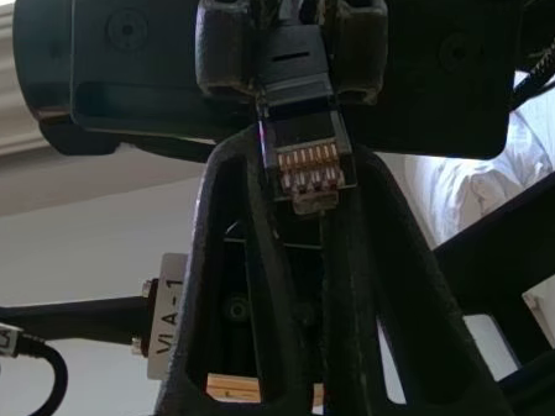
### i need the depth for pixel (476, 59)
0.204 meters

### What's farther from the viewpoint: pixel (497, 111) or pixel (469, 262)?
Pixel (469, 262)

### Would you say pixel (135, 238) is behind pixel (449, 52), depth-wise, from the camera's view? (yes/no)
Yes

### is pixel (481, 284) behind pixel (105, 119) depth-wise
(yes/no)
Yes

